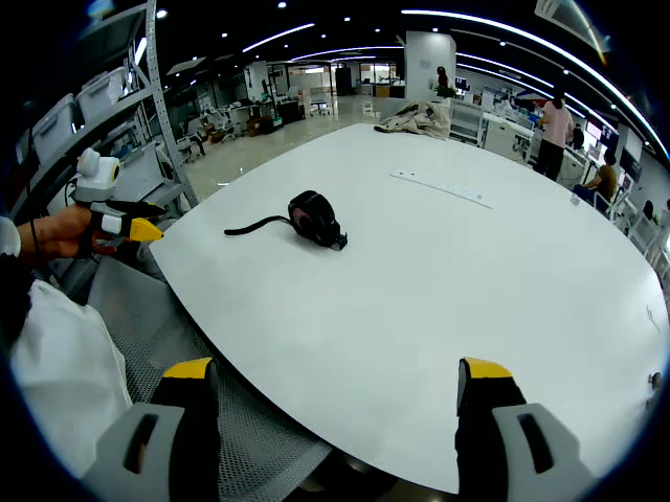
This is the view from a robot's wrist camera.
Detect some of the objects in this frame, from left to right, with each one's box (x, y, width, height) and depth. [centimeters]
1. black tape measure: [224, 190, 124, 60], 35.3 cm
2. gray mesh chair: [310, 87, 21, 28], 468.0 cm
3. gray mesh chair: [379, 97, 31, 25], 110.4 cm
4. white ruler: [390, 169, 102, 40], 49.1 cm
5. green potted plant: [436, 86, 20, 12], 244.4 cm
6. gray mesh chair: [450, 99, 33, 48], 216.4 cm

